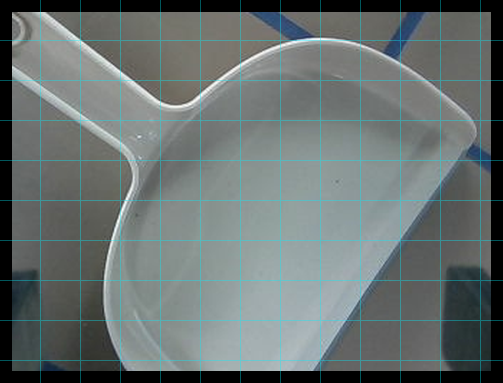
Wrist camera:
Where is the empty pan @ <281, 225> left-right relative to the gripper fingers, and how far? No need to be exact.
Right by 4 cm.
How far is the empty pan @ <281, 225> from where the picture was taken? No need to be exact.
~39 cm.
